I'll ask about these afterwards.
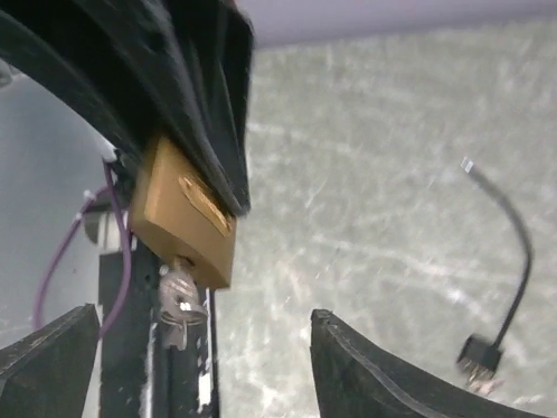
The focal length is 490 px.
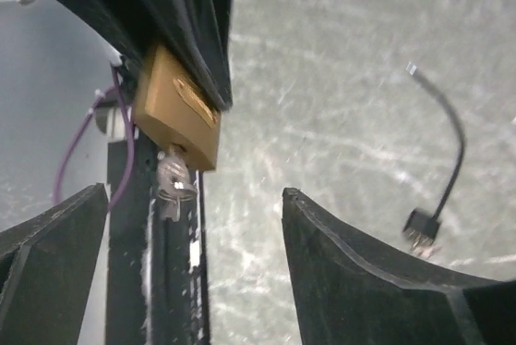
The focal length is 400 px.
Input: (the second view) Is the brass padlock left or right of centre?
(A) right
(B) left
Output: B
